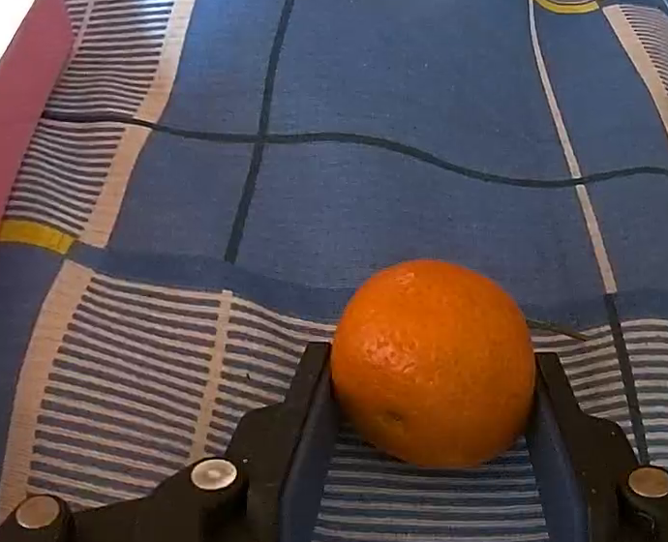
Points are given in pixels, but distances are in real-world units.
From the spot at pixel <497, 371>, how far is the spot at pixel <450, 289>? 16 millimetres
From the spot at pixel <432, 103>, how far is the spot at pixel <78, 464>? 139 millimetres
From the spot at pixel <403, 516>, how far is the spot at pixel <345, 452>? 17 millimetres
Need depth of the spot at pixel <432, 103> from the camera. 175 millimetres
